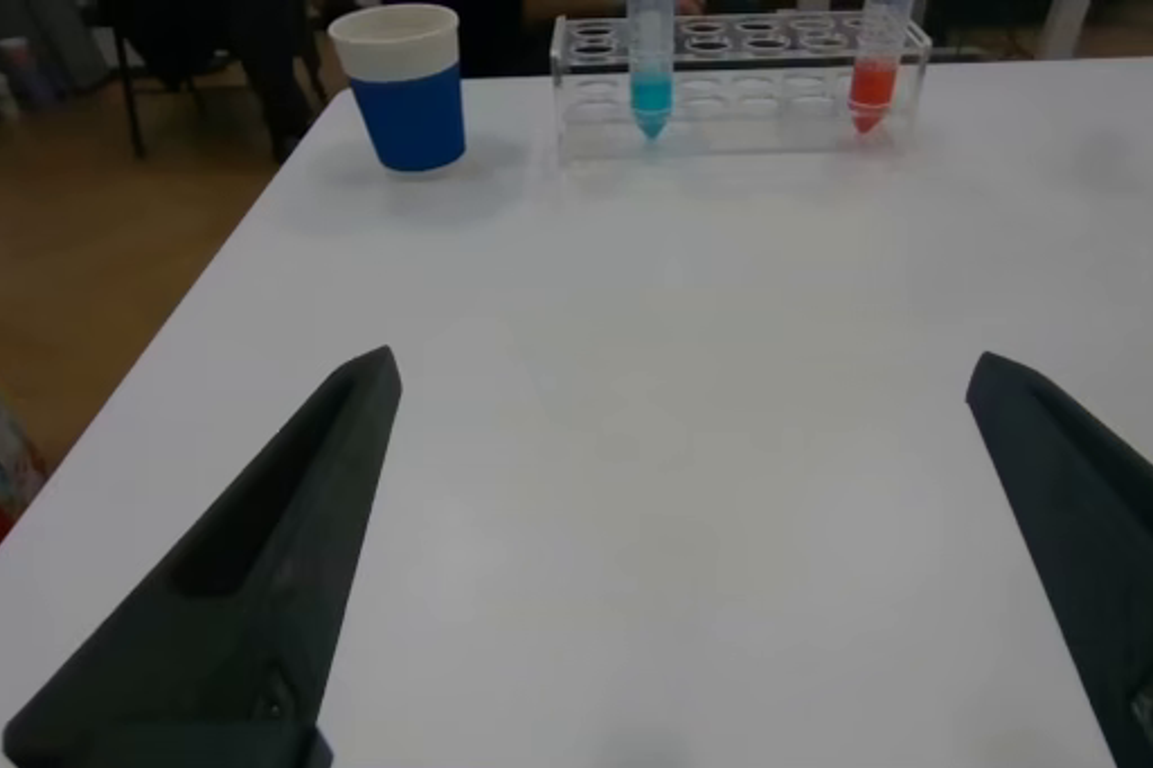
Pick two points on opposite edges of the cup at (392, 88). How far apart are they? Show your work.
Real size ≈ 6.4 cm
Opposite edges: (355, 91), (461, 85)
Size in pixels = √((461 − 355)² + (91 − 85)²) = 106 px
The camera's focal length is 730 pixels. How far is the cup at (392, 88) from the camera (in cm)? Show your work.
Depth = focal length × real size ÷ size in pixels = 730 × 6.4 ÷ 106 = 44.1 cm
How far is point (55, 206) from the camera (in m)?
2.022
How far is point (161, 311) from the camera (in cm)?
163.0
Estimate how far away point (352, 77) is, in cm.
44.2
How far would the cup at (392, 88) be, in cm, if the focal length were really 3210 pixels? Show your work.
Depth = focal length × real size ÷ size in pixels = 3210 × 6.4 ÷ 106 = 193.8 cm
